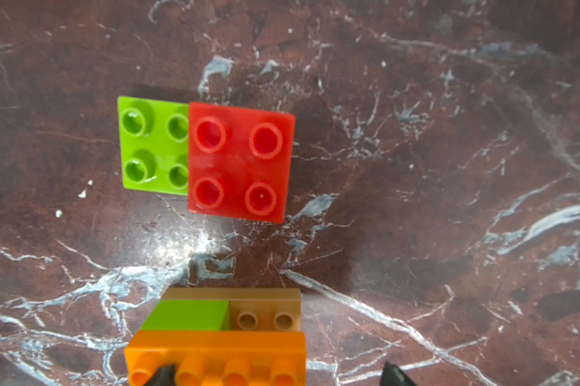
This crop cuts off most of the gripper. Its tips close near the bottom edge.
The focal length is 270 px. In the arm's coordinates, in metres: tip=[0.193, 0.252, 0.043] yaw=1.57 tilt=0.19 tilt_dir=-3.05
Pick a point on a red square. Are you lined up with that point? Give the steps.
Red square: at (240, 162)
Spot straight below the gripper: (277, 378)
Error right in the picture: about -0.013 m
Error up in the picture: about 0.069 m
Picture right, in the arm's axes = (cos(yaw), sin(yaw)) = (cos(1.57), sin(1.57)) = (0.001, 1.000)
Picture up, in the arm's axes = (-sin(yaw), cos(yaw)) = (-1.000, 0.001)
Move = error right * picture right + error up * picture up = -0.013 * (0.001, 1.000) + 0.069 * (-1.000, 0.001) = (-0.069, -0.013) m
New position = tip + move = (0.193, 0.252) + (-0.069, -0.013) = (0.124, 0.239) m
Length of the move = sqrt((-0.069)^2 + (-0.013)^2) = 0.070 m
Lined up (within 0.02 m)? 0.070 >= 0.02, so no
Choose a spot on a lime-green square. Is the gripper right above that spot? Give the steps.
Lime-green square: at (152, 147)
Spot straight below the gripper: (277, 378)
Error right in the picture: about -0.048 m
Error up in the picture: about 0.073 m
Picture right, in the arm's axes = (cos(yaw), sin(yaw)) = (cos(1.57), sin(1.57)) = (0.001, 1.000)
Picture up, in the arm's axes = (-sin(yaw), cos(yaw)) = (-1.000, 0.001)
Move = error right * picture right + error up * picture up = -0.048 * (0.001, 1.000) + 0.073 * (-1.000, 0.001) = (-0.073, -0.048) m
New position = tip + move = (0.193, 0.252) + (-0.073, -0.048) = (0.120, 0.204) m
Length of the move = sqrt((-0.073)^2 + (-0.048)^2) = 0.087 m
Lined up (within 0.02 m)? 0.087 >= 0.02, so no
